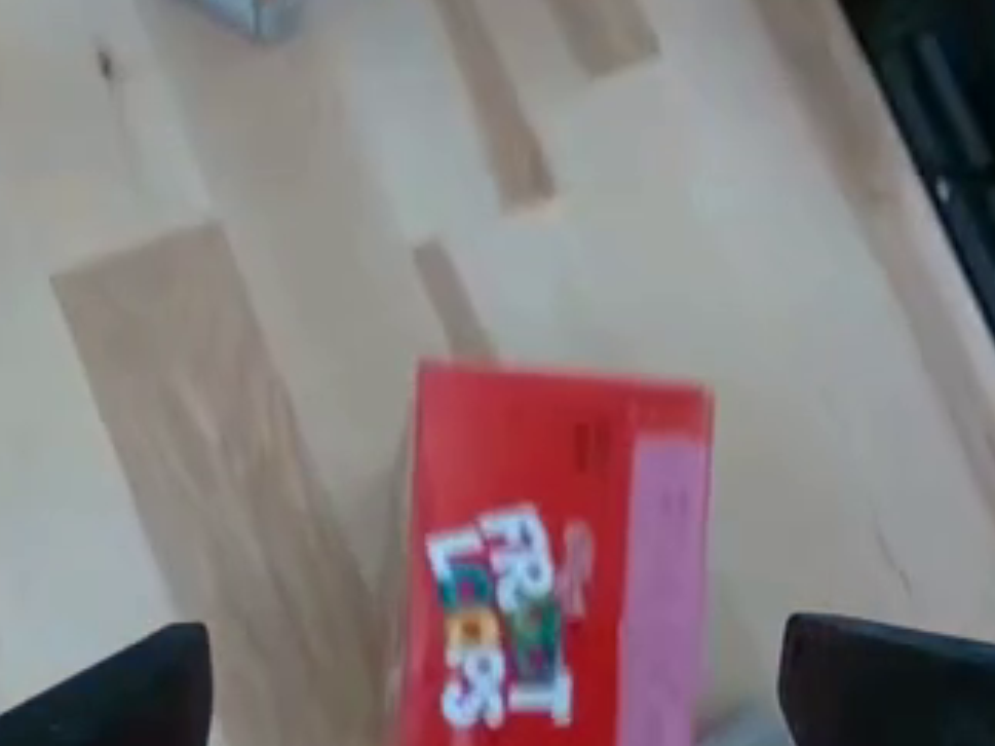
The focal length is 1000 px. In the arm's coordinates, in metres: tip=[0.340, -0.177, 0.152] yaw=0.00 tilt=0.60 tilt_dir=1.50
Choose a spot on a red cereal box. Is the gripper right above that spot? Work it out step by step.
Red cereal box: at (546, 624)
Going straight down, the gripper lands at: (468, 682)
Gap right in the image ≈ 0.011 m
Gap up in the image ≈ 0.008 m
Image right, in the arm's axes = (cos(yaw), sin(yaw)) = (cos(0.00), sin(0.00)) = (1.000, 0.000)
Image up, in the arm's axes = (-sin(yaw), cos(yaw)) = (0.000, 1.000)
Move = gap right · image right + gap up · image up = 0.011 · (1.000, 0.000) + 0.008 · (0.000, 1.000) = (0.011, 0.008) m
Target = tip + move = (0.340, -0.177) + (0.011, 0.008) = (0.351, -0.169) m
Length of the move = √(0.011² + 0.008²) = 0.014 m
Lined up (within 0.02 m)? 0.014 < 0.02, so yes
